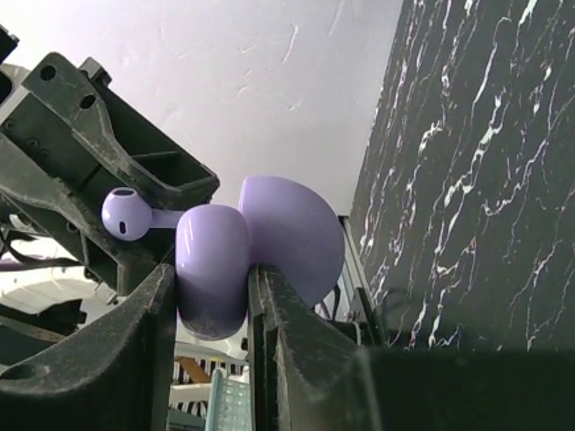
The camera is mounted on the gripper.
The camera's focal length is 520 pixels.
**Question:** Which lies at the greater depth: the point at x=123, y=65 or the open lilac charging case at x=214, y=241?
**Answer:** It would be the point at x=123, y=65.

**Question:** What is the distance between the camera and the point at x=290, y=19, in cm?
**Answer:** About 76.2 cm.

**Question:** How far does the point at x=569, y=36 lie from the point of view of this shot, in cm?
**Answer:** 32.7 cm.

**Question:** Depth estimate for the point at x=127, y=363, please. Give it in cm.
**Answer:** Estimated at 7.6 cm.

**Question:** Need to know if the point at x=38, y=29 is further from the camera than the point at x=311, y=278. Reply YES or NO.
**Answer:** YES

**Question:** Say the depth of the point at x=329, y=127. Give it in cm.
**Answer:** The camera is 82.9 cm from the point at x=329, y=127.

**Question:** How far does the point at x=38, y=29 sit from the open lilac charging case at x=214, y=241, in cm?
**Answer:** Best guess: 77.6 cm.

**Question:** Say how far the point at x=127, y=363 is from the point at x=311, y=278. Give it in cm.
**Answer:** Just about 8.1 cm.

